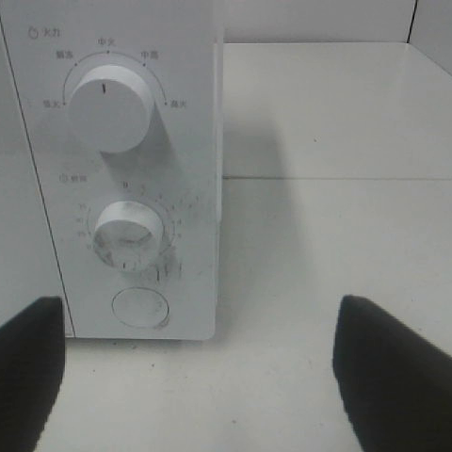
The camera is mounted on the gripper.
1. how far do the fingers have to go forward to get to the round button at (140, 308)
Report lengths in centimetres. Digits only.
15.5
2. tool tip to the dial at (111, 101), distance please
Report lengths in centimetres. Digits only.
12.3
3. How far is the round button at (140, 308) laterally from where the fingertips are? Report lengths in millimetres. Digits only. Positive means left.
+35
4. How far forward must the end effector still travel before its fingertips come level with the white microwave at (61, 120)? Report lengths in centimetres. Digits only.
13.1
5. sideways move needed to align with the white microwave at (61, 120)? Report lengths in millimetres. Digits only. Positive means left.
+66
